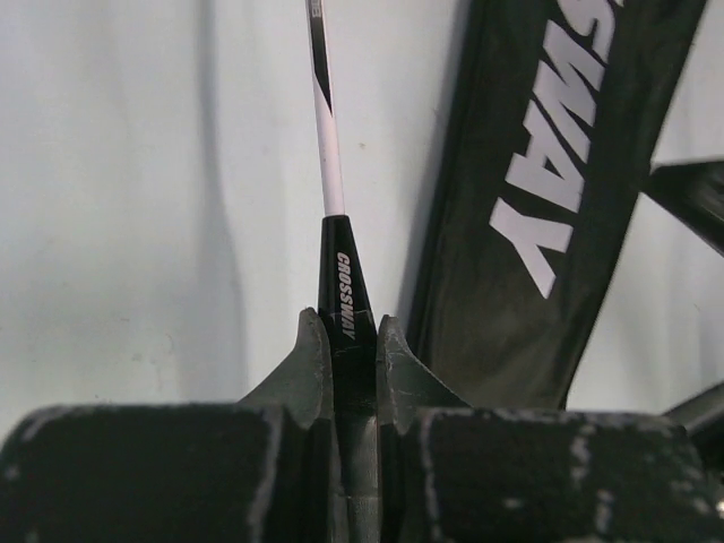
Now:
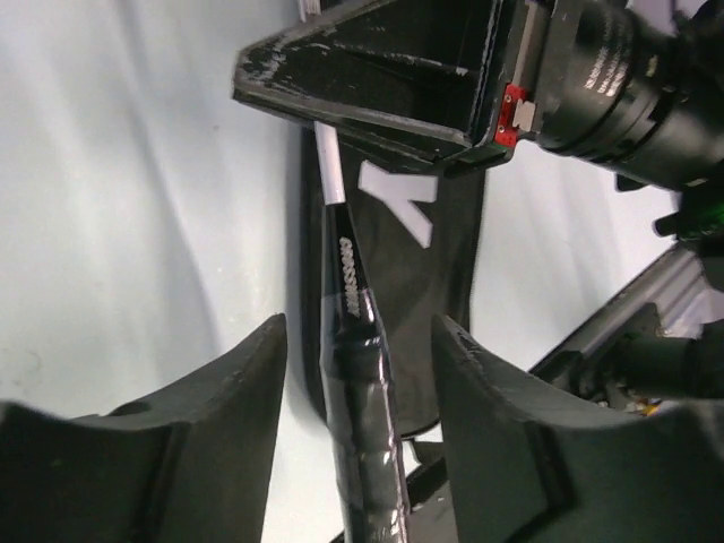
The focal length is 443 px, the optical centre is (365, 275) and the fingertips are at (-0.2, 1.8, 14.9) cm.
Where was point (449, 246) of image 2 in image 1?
[570, 301]
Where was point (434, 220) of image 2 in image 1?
[559, 272]
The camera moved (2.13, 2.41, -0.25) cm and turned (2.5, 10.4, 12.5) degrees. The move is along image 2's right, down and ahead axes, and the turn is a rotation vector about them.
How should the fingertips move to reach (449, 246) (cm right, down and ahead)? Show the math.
In image 1: (570, 301)
Lens distortion: small
With the camera's turn undone = (570, 301) rotated by (-2.5, -10.4, -12.5) degrees = (482, 284)
Disparity in y = 284 - 246 = 38 px
Pixels from centre = 284 - 275 = 9 px
Depth = (focal length * move down - pixels from centre * move ahead) / disparity = (443 * 2.41 - 9 * (-0.25)) / 38 = (1067.63 - (-2.25)) / 38 = 1069.88 / 38 = 28.2 cm
Right of the camera = (x - centre x) * depth / focal length = (449 - 365) * 28.2 / 443 = 5.3 cm
Down from the camera = (y - centre y) * depth / focal length = (246 - 275) * 28.2 / 443 = -1.8 cm
From the fingertips = (right, down, depth) - fingertips = (5.3, -1.8, 28.2) - (-0.2, 1.8, 14.9) = (5.5, -3.6, 13.3) cm
Between the fingers? no
